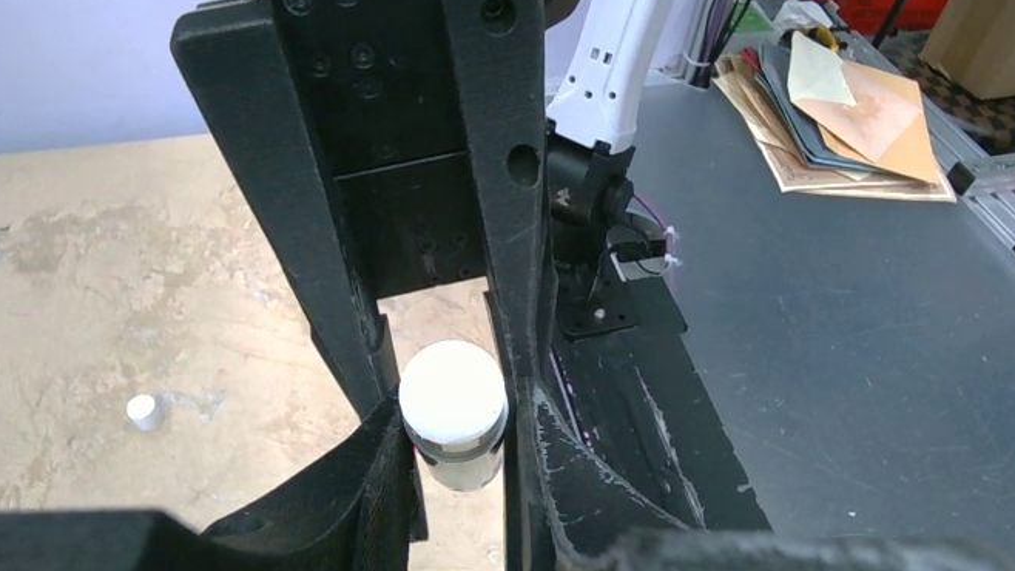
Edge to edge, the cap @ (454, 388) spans 1.7 cm.
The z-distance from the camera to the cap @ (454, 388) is 11.0 cm.
